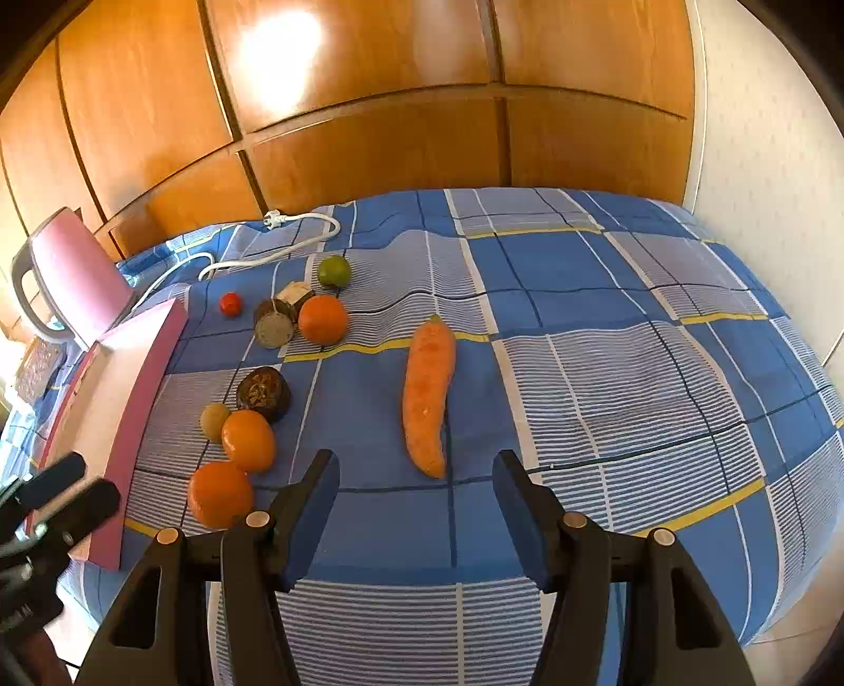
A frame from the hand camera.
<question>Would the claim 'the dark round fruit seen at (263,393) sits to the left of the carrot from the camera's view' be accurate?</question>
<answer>yes</answer>
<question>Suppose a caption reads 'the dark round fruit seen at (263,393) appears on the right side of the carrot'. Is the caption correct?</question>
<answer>no</answer>
